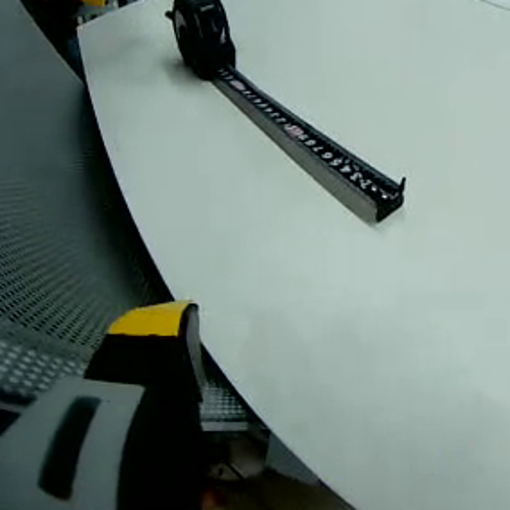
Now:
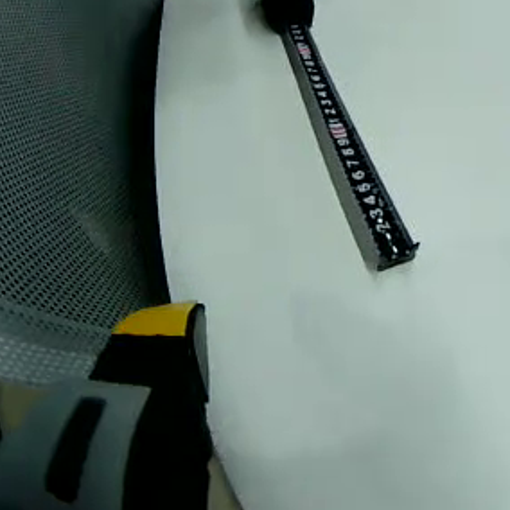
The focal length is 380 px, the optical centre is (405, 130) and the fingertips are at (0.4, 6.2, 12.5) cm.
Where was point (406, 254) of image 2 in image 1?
[397, 197]
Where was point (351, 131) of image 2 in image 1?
[306, 128]
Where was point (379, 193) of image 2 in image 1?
[352, 161]
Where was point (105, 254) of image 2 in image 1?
[99, 279]
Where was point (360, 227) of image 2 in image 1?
[345, 192]
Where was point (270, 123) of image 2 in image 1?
[228, 145]
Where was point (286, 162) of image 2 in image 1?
[256, 169]
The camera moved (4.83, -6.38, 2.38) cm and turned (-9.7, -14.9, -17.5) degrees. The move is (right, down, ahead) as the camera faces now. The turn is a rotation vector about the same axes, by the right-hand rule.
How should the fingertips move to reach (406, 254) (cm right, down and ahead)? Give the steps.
Match in image 1: (397, 197)
Lens distortion: small
Corrected for the turn = (397, 197) rotated by (9.7, 14.9, 17.5) degrees = (485, 143)
Shift in y = 143 - 254 = -111 px
Pixels from centre = 143 - 130 = 13 px
Depth = (focal length * move down - pixels from centre * move ahead) / shift = (380 * (-6.38) - 13 * 2.38) / (-111) = (-2424.4 - 30.94) / (-111) = -2455.34 / (-111) = 22.1 cm
Right of the camera ≈ 0.1 cm
Down from the camera ≈ 7.5 cm
From the fingertips = (right, down, depth) - fingertips = (0.1, 7.5, 22.1) - (0.4, 6.2, 12.5) = (-0.3, 1.3, 9.6) cm
Is that point where the fingertips would close? no
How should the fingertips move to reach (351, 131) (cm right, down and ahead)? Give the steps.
Match in image 1: (306, 128)
Lens distortion: small
Corrected for the turn = (306, 128) rotated by (9.7, 14.9, 17.5) degrees = (420, 50)
Shift in y = 50 - 131 = -81 px
Pixels from centre = 50 - 130 = -80 px
Depth = (focal length * move down - pixels from centre * move ahead) / shift = (380 * (-6.38) - (-80) * 2.38) / (-81) = (-2424.4 - (-190.4)) / (-81) = -2234 / (-81) = 27.6 cm
Right of the camera = (x - centre x) * depth / focal length = (351 - 405) * 27.6 / 380 = -3.9 cm
Down from the camera = (y - centre y) * depth / focal length = (131 - 130) * 27.6 / 380 = 0.1 cm
From the fingertips = (right, down, depth) - fingertips = (-3.9, 0.1, 27.6) - (0.4, 6.2, 12.5) = (-4.3, -6.1, 15.1) cm
Is that point where the fingertips would close? no
